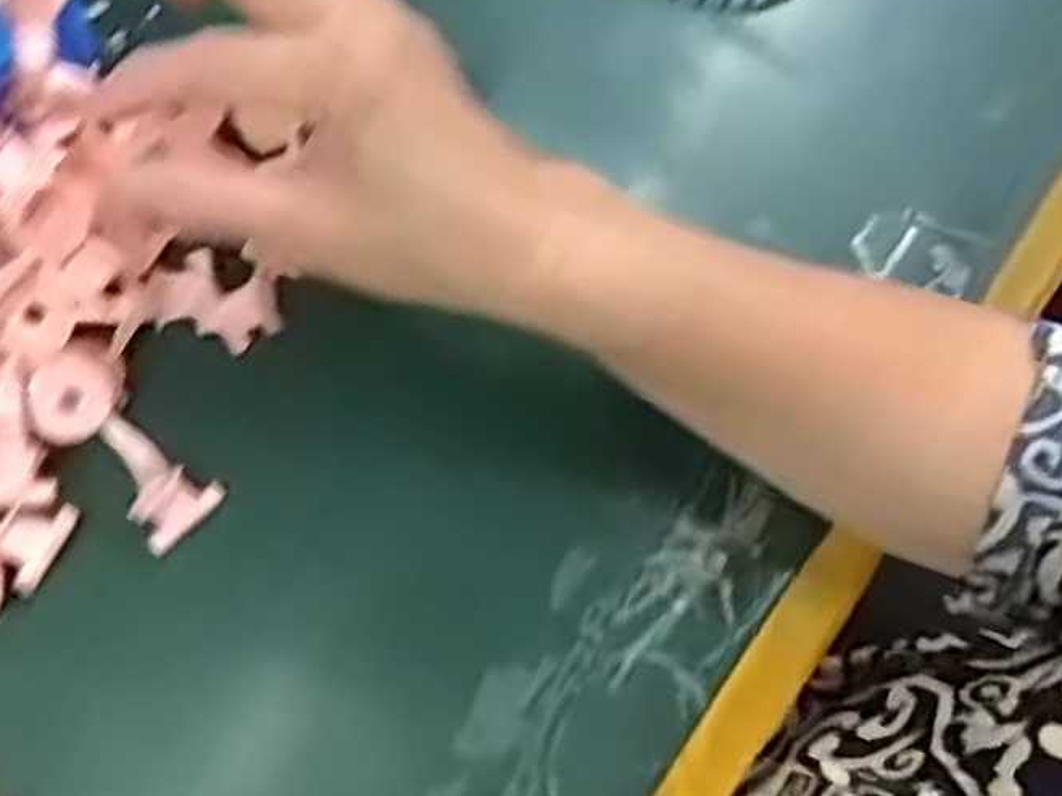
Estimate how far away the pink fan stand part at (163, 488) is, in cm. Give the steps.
Opposite edges: (42, 362), (189, 534)
True size ≈ 7.8 cm
Size in pixels = √((189 − 42)² + (534 − 362)²) = 226 px
Focal length ≈ 1250 px
Depth = focal length × true size / size in pixels = 1250 × 7.8 / 226 = 43.1 cm
